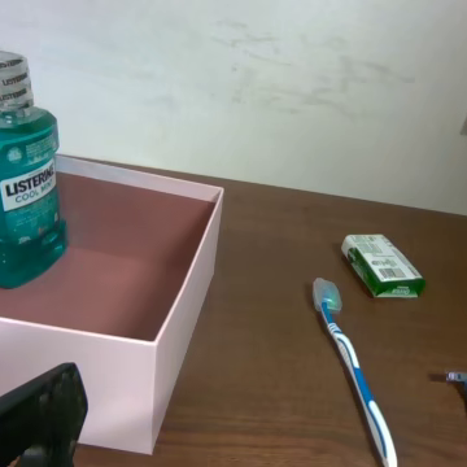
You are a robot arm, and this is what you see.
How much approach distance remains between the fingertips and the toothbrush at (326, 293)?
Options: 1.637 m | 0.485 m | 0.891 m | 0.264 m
0.264 m
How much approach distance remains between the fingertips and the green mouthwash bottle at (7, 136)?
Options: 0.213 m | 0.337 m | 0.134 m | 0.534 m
0.213 m
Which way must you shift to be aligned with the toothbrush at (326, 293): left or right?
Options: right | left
right
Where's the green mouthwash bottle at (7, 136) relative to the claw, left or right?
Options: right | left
left
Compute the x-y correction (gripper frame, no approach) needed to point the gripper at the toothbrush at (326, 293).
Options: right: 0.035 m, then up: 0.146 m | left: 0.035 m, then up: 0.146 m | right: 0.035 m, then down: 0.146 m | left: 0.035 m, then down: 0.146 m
right: 0.035 m, then down: 0.146 m
